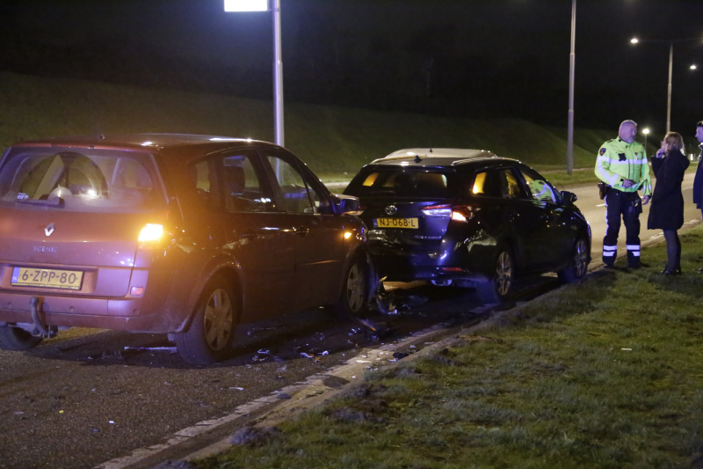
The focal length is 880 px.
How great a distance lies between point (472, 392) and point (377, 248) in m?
3.99

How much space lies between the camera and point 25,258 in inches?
246

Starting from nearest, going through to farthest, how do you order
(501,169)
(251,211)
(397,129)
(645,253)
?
(251,211) < (501,169) < (645,253) < (397,129)

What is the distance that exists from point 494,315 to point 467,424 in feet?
11.7

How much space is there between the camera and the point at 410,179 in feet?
30.4

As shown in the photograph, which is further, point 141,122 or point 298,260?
point 141,122

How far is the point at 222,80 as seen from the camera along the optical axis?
6781 cm

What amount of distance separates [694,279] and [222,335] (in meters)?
6.21

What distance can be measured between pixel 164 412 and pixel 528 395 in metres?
2.22

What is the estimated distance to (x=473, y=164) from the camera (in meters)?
9.37

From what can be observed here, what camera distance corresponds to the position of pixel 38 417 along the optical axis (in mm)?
5184

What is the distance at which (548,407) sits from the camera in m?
5.02

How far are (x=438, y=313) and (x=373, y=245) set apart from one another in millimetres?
985

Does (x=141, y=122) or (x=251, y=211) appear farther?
(x=141, y=122)

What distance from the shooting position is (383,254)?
9.23 meters

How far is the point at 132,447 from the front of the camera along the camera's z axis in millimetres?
4680

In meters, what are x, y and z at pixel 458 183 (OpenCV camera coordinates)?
(1.10, -0.53, 9.04)

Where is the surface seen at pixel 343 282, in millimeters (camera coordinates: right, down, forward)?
(-79, 455, 8242)

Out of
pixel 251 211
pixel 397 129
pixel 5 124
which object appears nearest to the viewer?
pixel 251 211

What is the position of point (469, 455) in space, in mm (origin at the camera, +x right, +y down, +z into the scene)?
(571, 1066, 4230)

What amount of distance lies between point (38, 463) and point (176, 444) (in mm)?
707

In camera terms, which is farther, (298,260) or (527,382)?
(298,260)

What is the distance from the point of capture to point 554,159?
253 feet
